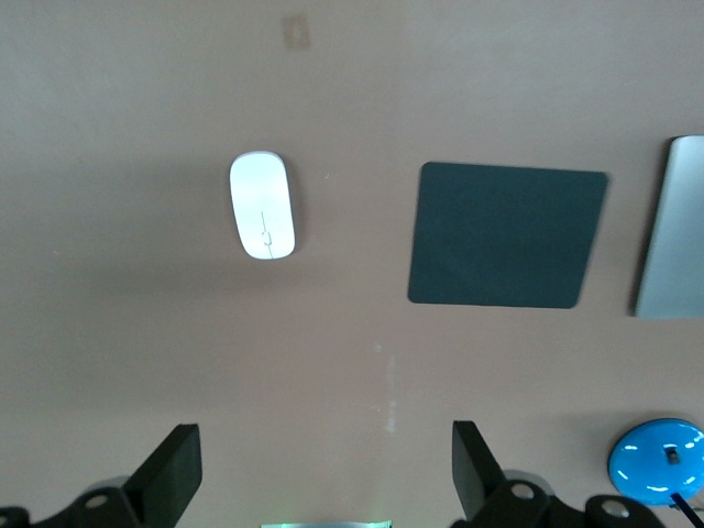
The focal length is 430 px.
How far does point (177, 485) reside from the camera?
13.1 centimetres

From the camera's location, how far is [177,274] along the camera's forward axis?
480 mm

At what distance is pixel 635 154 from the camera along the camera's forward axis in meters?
0.447

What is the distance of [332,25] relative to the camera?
1.297ft

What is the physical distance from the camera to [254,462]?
583 mm

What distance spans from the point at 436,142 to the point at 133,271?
1.180ft

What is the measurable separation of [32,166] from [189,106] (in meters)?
0.177

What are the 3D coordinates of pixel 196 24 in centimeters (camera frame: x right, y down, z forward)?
(-14.7, -22.6, 39.2)

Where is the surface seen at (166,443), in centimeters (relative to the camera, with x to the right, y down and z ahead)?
(-6.0, 5.5, 13.4)

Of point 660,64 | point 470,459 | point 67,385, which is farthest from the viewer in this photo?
point 67,385

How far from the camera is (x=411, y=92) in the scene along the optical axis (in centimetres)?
41.9

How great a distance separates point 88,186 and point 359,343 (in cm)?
34.3

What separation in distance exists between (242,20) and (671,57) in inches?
16.35

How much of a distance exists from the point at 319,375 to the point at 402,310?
13.4 centimetres

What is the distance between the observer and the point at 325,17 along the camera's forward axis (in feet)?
1.288

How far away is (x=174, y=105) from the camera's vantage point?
0.416 m

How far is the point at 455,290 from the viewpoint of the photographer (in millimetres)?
497

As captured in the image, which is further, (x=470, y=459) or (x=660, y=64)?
(x=660, y=64)

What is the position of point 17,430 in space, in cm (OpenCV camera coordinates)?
(-44.0, 21.0, 55.0)

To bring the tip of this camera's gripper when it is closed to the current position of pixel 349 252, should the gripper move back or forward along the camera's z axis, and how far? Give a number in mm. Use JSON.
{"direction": "forward", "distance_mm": 313}

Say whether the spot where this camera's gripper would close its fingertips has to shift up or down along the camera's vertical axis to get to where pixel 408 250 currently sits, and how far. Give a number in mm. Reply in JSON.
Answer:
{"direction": "up", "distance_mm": 83}

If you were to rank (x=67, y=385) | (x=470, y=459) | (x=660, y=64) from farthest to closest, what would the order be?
(x=67, y=385) > (x=660, y=64) > (x=470, y=459)

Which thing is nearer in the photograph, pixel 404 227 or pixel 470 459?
pixel 470 459

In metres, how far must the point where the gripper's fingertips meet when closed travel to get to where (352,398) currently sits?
0.398

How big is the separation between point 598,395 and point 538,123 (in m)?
0.366

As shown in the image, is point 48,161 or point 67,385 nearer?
point 48,161

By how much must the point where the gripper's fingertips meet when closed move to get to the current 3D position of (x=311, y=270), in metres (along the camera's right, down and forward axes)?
(-0.039, -0.061, 0.319)
